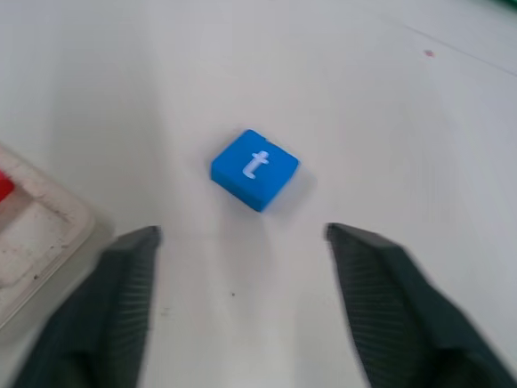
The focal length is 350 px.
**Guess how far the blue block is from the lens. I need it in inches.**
~6.4 in

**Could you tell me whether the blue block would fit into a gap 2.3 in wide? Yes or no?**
yes

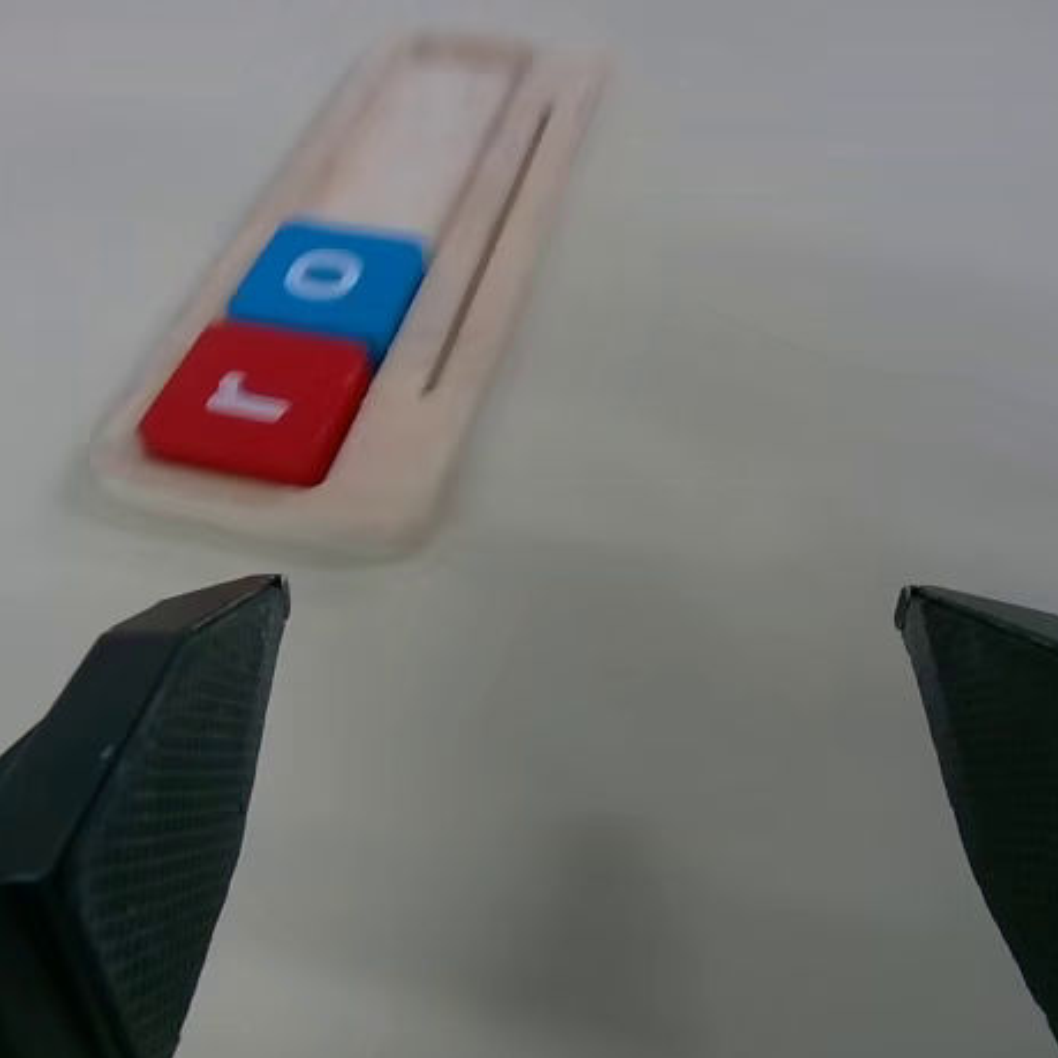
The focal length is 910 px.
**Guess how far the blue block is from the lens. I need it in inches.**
~7.3 in

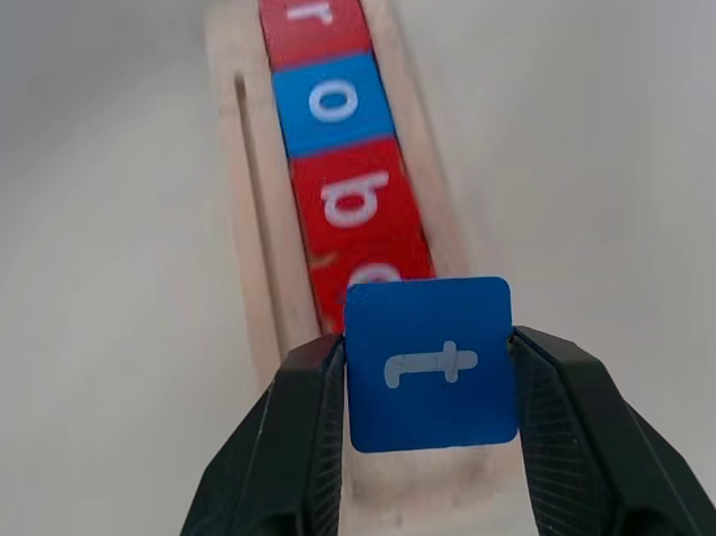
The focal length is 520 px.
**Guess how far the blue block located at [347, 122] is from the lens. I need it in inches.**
~6.1 in

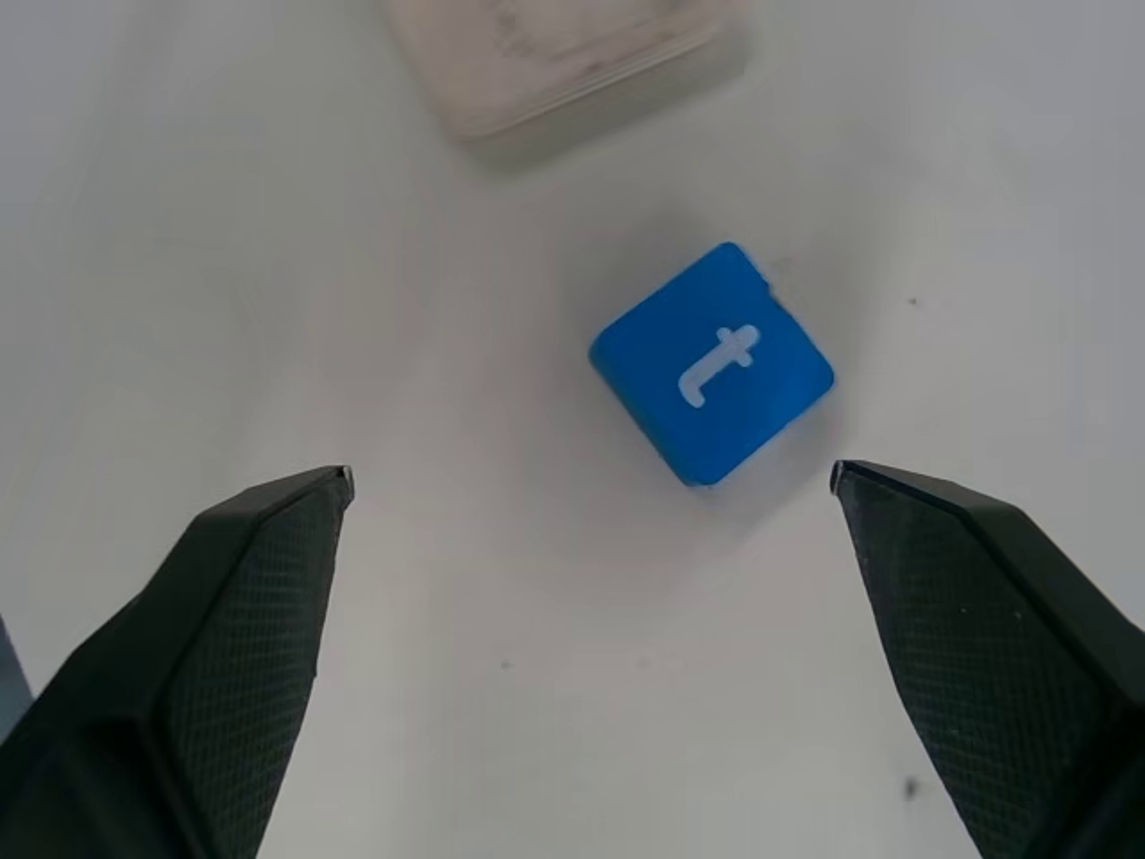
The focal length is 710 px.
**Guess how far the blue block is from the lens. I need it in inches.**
~4.6 in

